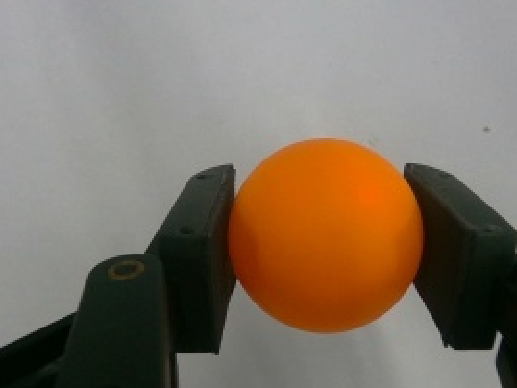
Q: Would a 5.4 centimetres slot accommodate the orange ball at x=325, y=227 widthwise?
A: Yes.
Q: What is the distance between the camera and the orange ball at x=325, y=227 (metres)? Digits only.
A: 0.084
